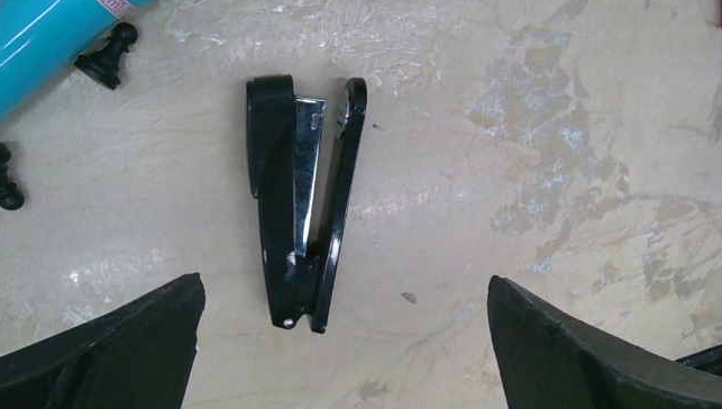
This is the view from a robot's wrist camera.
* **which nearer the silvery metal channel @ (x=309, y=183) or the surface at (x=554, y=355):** surface at (x=554, y=355)
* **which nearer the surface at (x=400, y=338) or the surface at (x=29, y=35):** surface at (x=29, y=35)
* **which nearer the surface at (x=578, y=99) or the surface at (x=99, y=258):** surface at (x=99, y=258)
